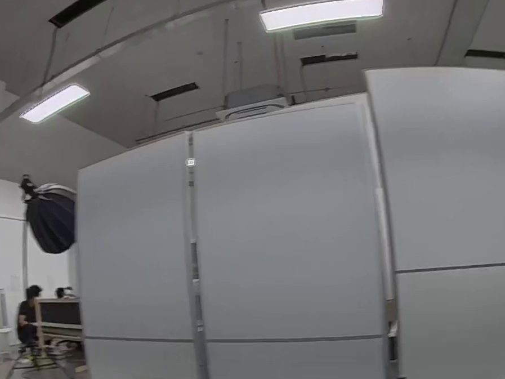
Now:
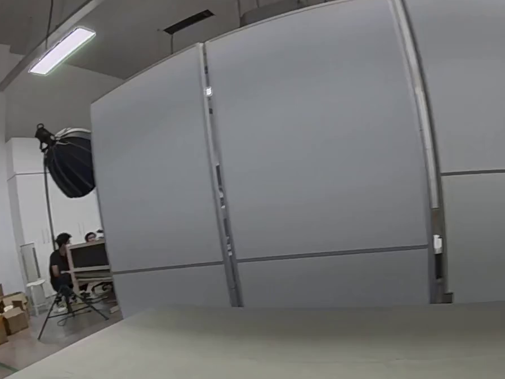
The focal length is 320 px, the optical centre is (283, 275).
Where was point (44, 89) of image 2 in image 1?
[31, 134]
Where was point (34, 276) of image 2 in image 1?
[0, 322]
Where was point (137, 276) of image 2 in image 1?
[109, 343]
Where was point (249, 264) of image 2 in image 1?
[218, 344]
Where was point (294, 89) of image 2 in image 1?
[270, 186]
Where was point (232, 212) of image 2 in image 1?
[204, 289]
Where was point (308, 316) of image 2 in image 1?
out of view
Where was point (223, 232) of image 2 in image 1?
[194, 310]
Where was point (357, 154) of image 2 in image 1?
[321, 250]
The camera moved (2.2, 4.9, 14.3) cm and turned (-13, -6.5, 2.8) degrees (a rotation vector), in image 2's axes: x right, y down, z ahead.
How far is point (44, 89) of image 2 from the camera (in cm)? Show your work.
Same point in image 1: (31, 134)
Lens distortion: too large to triangulate
Depth ≈ 512.5 cm
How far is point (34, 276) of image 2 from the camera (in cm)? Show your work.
Same point in image 1: (0, 322)
Lens distortion: too large to triangulate
Depth ≈ 413.5 cm
